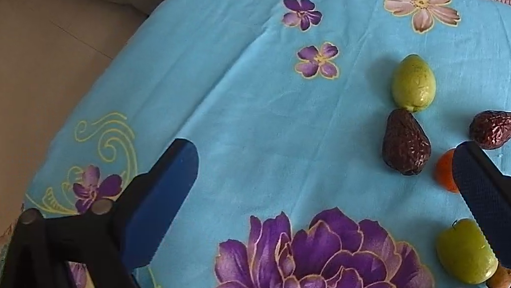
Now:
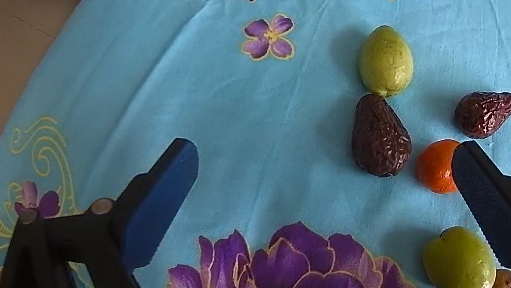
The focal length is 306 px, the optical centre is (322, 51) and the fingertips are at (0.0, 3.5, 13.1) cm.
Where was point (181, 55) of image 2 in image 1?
[244, 71]
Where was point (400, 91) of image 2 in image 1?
[424, 108]
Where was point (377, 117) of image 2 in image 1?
[404, 125]
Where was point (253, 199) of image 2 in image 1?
[299, 188]
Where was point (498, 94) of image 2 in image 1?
[507, 113]
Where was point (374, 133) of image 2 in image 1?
[400, 137]
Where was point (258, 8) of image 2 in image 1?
[309, 36]
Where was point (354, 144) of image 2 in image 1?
[384, 147]
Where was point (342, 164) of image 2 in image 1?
[374, 164]
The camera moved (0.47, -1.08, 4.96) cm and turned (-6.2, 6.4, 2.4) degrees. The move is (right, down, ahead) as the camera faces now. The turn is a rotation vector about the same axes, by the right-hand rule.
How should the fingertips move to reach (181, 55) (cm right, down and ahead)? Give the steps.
Match in image 1: (244, 71)
Lens distortion: too large to triangulate
Estimated depth ≈ 21.2 cm
Right of the camera ≈ -10.5 cm
Down from the camera ≈ 0.3 cm
Offset = (right, down, depth) - fingertips = (-10.5, 0.3, 21.2) - (0.0, 3.5, 13.1) = (-10.5, -3.2, 8.1) cm
Would closing now pinch that exact spot? no
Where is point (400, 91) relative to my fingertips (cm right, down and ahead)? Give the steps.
Match in image 1: (424, 108)
Lens distortion: small
Corrected for the turn = (424, 108) rotated by (6.2, -6.4, -2.4) degrees = (388, 70)
Disparity in y = 70 - 91 = -21 px
Pixels from centre = 70 - 51 = 19 px
Depth = (focal length · move down - pixels from centre · move ahead) / disparity = (306 · (-1.08) - 19 · 4.96) / (-21) = (-330.48 - 94.24) / (-21) = -424.72 / (-21) = 20.2 cm
Right of the camera ≈ 5.3 cm
Down from the camera ≈ 2.7 cm
Offset = (right, down, depth) - fingertips = (5.3, 2.7, 20.2) - (0.0, 3.5, 13.1) = (5.3, -0.8, 7.1) cm
Would closing now pinch that exact spot? no
